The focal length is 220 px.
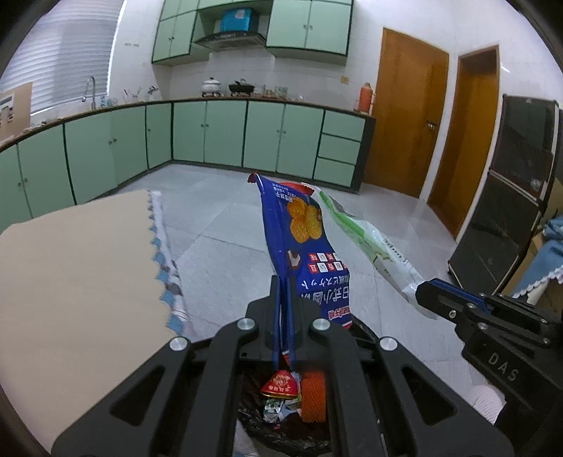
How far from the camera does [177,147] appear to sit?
7.131 feet

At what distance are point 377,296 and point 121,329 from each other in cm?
100.9

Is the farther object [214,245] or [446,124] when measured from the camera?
[446,124]

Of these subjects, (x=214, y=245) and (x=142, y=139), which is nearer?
(x=214, y=245)

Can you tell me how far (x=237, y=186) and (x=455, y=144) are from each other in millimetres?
2551

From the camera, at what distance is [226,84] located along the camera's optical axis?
217.7cm

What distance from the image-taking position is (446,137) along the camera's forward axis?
6.093 ft

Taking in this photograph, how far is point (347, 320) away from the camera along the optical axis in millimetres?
146

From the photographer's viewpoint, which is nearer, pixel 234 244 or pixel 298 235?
pixel 298 235

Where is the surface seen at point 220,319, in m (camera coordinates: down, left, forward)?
(0.326, 0.234, 0.728)

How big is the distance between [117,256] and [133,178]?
203.5 cm

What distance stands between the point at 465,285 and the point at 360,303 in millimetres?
688

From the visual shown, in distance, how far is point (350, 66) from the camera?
6.030 ft

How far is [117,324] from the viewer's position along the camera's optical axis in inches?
6.03

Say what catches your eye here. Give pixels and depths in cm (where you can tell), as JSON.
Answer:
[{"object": "blue snack bag", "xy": [302, 246], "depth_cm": 14.1}, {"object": "black-lined trash bin", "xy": [281, 432]}, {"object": "dark cabinet", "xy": [510, 211]}, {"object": "beige table", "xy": [77, 274]}]

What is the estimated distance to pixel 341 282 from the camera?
144mm

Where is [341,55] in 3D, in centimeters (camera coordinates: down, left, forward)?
(-165.8, -54.7, 148.7)

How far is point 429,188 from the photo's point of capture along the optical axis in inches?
88.27
